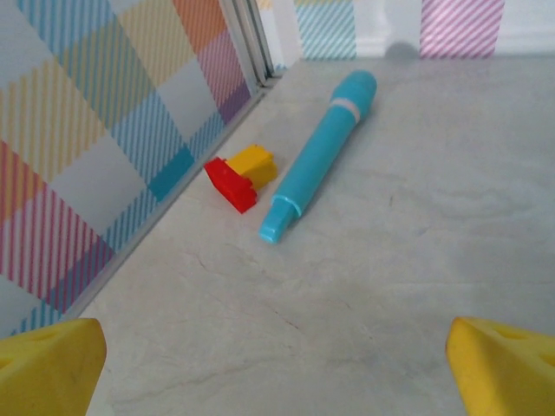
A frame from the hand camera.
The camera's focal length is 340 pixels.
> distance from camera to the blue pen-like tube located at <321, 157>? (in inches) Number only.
12.9
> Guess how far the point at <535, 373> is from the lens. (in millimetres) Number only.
65
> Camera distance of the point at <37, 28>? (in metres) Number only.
0.307
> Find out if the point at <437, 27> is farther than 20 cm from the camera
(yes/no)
Yes.
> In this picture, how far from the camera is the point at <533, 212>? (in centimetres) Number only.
26.0
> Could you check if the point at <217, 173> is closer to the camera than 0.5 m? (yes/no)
Yes.
